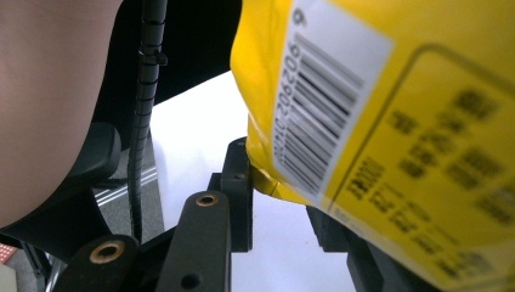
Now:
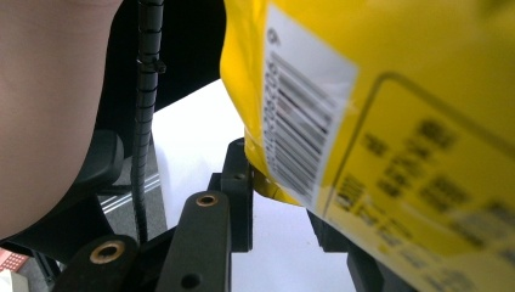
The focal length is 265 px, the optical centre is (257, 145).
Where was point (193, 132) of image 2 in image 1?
[192, 127]
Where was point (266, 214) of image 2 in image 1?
[265, 213]
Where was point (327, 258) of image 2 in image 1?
[326, 258]
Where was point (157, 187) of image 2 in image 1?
[152, 181]
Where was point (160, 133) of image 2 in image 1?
[159, 128]
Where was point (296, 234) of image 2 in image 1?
[296, 233]
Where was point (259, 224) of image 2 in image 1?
[258, 222]
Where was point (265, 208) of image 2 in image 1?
[264, 207]
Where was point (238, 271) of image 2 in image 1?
[238, 272]
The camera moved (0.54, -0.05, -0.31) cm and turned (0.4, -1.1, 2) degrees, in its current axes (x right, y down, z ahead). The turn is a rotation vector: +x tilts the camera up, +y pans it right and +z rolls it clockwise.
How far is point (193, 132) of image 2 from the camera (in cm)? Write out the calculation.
Match in image 1: (192, 127)
Lens distortion: small
With the camera's turn undone = (192, 127) rotated by (-0.4, 1.1, -2) degrees = (197, 131)
Shift in x = 197 − 193 = 4 px, too small to triangulate
Depth by eye ≈ 34.6 cm
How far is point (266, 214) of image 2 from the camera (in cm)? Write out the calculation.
Match in image 1: (265, 213)
Lens distortion: small
With the camera's turn undone = (265, 213) rotated by (-0.4, 1.1, -2) degrees = (273, 215)
Shift in x = 273 − 266 = 7 px, too small to triangulate
Depth by eye ≈ 23.5 cm
